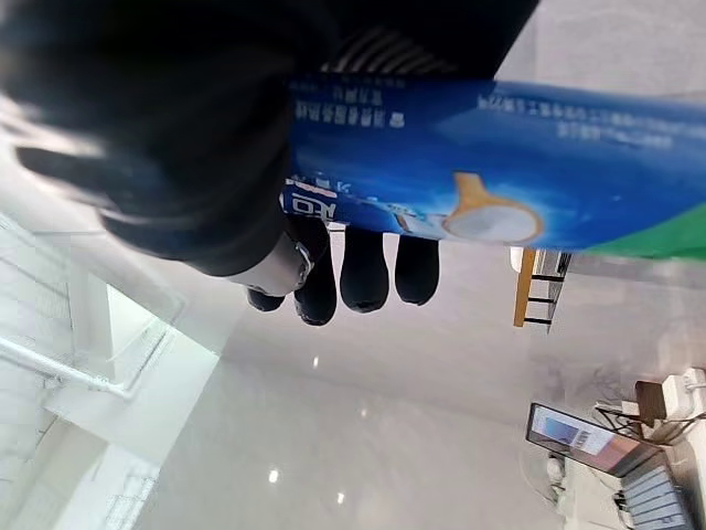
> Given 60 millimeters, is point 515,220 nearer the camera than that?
nope
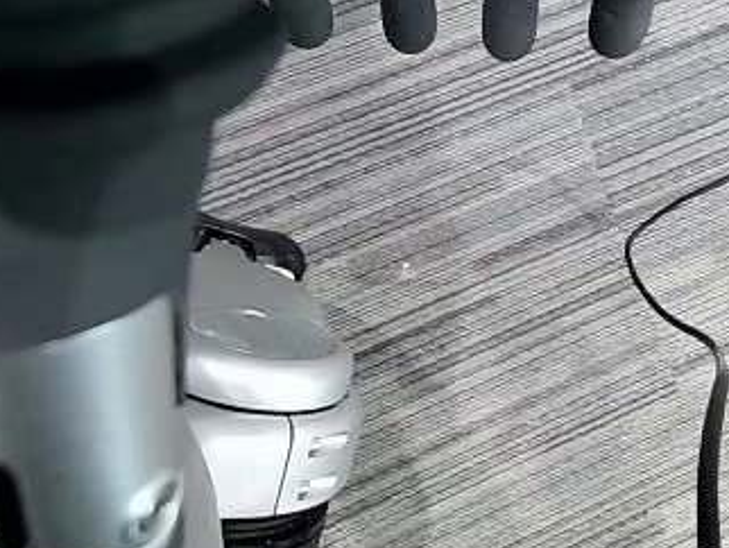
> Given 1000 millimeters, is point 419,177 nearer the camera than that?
yep
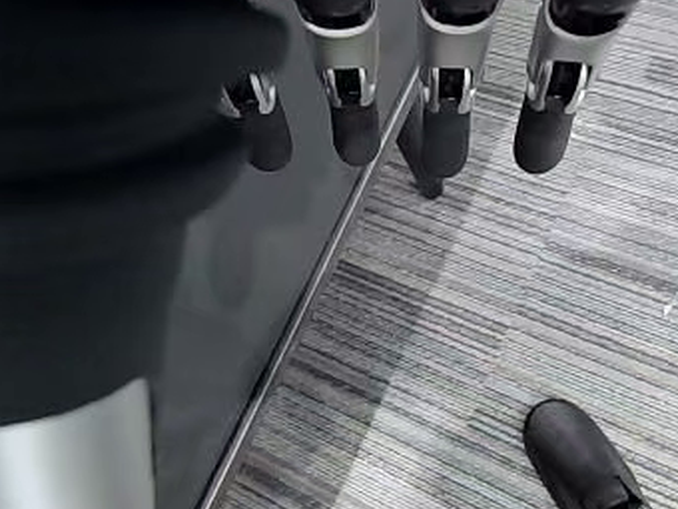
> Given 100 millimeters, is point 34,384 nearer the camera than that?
yep
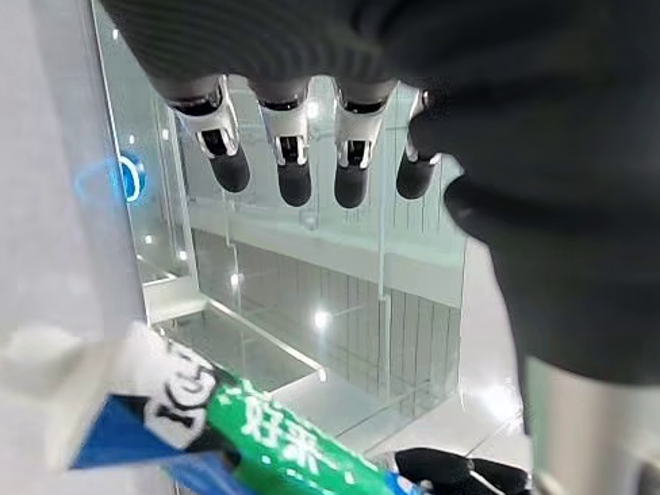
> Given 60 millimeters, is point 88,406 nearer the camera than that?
nope
